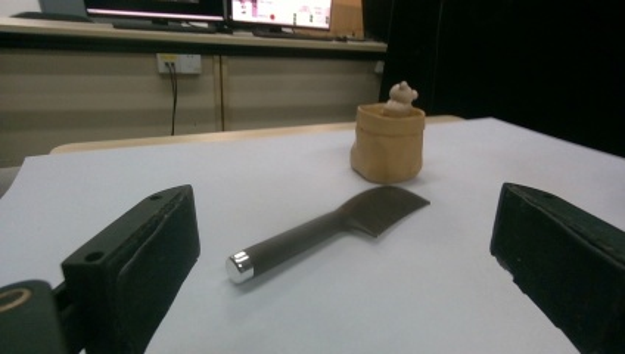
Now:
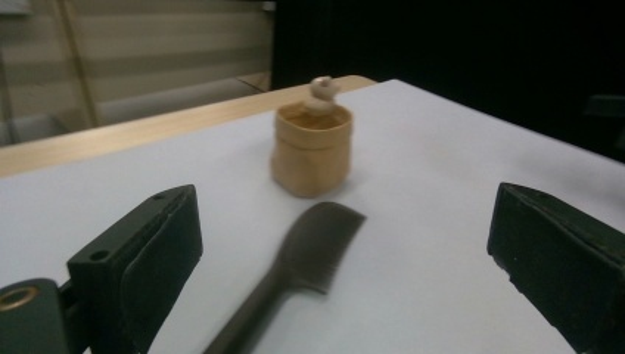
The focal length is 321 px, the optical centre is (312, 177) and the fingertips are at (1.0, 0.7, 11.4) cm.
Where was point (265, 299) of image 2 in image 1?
[323, 225]
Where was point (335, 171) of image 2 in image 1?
[405, 162]
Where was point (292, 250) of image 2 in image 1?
[354, 205]
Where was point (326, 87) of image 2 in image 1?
[403, 91]
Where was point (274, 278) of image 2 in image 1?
[335, 215]
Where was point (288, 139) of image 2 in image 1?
[364, 126]
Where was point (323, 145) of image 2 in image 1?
[394, 132]
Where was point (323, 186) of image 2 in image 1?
[393, 173]
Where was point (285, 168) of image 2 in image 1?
[361, 156]
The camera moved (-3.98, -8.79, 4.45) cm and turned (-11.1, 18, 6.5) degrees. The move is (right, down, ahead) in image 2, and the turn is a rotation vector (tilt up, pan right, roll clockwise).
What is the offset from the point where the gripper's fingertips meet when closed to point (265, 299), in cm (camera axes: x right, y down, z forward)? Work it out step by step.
Same point in image 1: (323, 225)
Lens distortion: small
Corrected for the turn = (323, 225) rotated by (11.1, -18, -6.5) degrees = (222, 167)
Shift in y = 167 - 299 = -132 px
Pixels from centre = 167 - 177 = -10 px
Depth = (focal length * move down - pixels from centre * move ahead) / shift = (321 * (-8.79) - (-10) * 4.45) / (-132) = (-2821.59 - (-44.5)) / (-132) = -2777.09 / (-132) = 21.0 cm
Right of the camera = (x - centre x) * depth / focal length = (265 - 312) * 21.0 / 321 = -3.1 cm
Down from the camera = (y - centre y) * depth / focal length = (299 - 177) * 21.0 / 321 = 8.0 cm
Offset = (right, down, depth) - fingertips = (-3.1, 8.0, 21.0) - (1.0, 0.7, 11.4) = (-4.1, 7.3, 9.6) cm
Is that point where the fingertips would close? no
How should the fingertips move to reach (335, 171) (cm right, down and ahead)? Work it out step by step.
Same point in image 1: (405, 162)
Lens distortion: small
Corrected for the turn = (405, 162) rotated by (11.1, -18, -6.5) degrees = (297, 95)
Shift in y = 95 - 171 = -76 px
Pixels from centre = 95 - 177 = -82 px
Depth = (focal length * move down - pixels from centre * move ahead) / shift = (321 * (-8.79) - (-82) * 4.45) / (-76) = (-2821.59 - (-364.9)) / (-76) = -2456.69 / (-76) = 32.3 cm
Right of the camera = (x - centre x) * depth / focal length = (335 - 312) * 32.3 / 321 = 2.3 cm
Down from the camera = (y - centre y) * depth / focal length = (171 - 177) * 32.3 / 321 = -0.6 cm
Offset = (right, down, depth) - fingertips = (2.3, -0.6, 32.3) - (1.0, 0.7, 11.4) = (1.3, -1.3, 20.9) cm
Is that point where the fingertips would close? no
